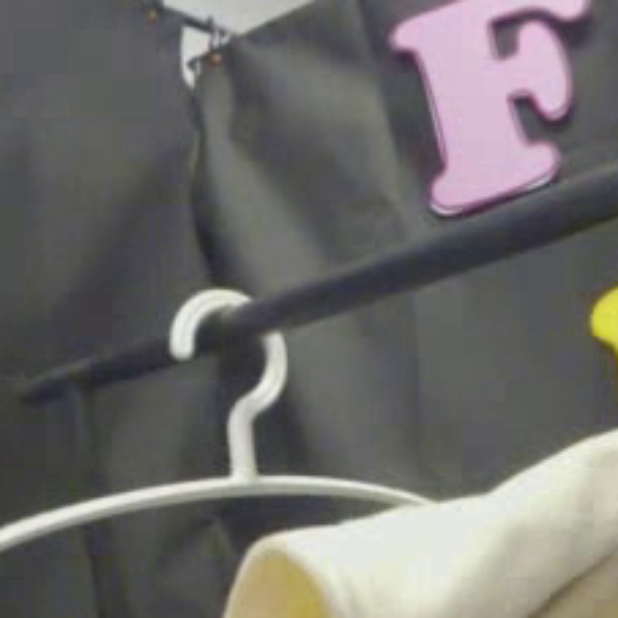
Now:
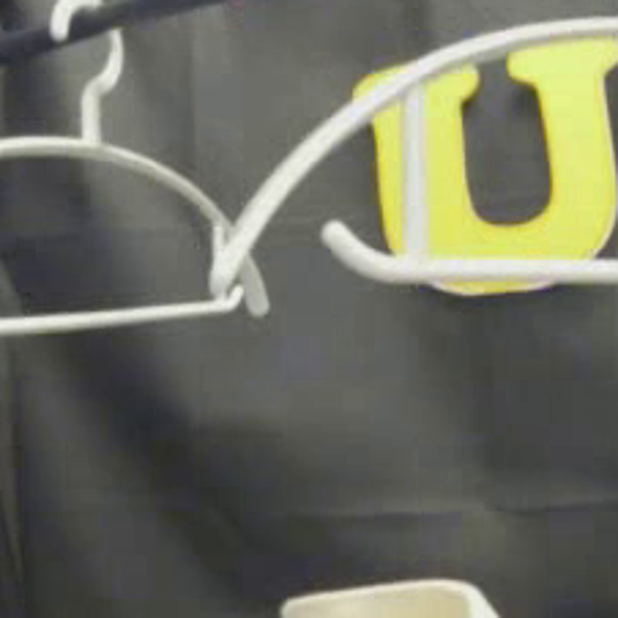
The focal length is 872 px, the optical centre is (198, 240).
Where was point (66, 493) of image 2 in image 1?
out of view
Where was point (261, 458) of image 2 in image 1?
out of view
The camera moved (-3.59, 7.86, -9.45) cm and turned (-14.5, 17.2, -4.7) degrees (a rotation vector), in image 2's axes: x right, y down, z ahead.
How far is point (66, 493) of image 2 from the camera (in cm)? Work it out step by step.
Match in image 1: out of view, so can't triangulate
Depth by eye ≈ 98.7 cm
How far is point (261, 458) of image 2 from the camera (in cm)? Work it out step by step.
Match in image 1: out of view, so can't triangulate
Depth by eye ≈ 90.9 cm
